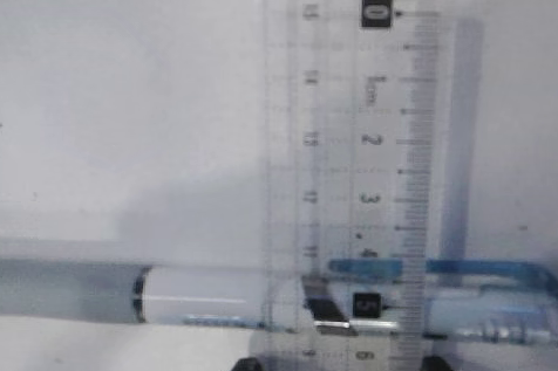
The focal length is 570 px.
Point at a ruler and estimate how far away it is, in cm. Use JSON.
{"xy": [352, 74], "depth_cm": 10.5}
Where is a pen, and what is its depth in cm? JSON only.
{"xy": [505, 302], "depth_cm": 10.8}
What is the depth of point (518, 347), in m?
0.118
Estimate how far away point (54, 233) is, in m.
0.119
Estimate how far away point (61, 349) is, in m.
0.126
